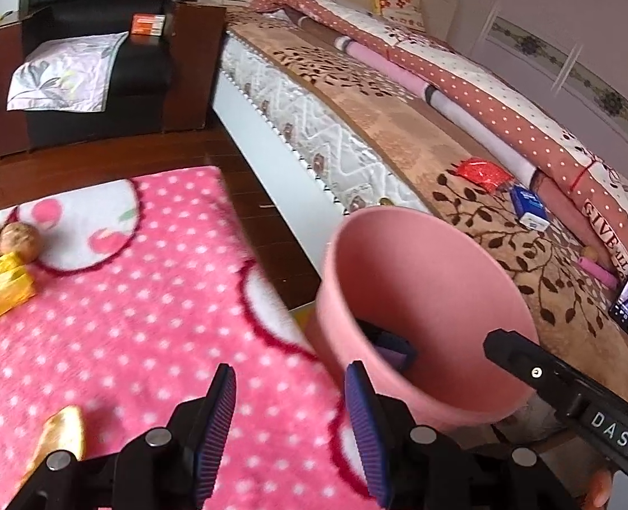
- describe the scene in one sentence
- A black two-jaw gripper is over a pink polka-dot cloth next to a pink bin, with a bed and a black armchair behind.
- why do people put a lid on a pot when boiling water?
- It traps heat so the water boils faster.
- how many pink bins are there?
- There is one pink bin.
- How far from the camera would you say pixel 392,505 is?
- 6.1 cm.
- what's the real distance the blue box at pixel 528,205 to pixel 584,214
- 14.4 cm.
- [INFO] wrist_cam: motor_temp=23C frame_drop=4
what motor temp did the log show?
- 23 C
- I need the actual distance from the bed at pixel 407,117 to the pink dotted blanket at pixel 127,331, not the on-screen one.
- 62.9 cm.
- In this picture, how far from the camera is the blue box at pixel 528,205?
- 46.6 cm.
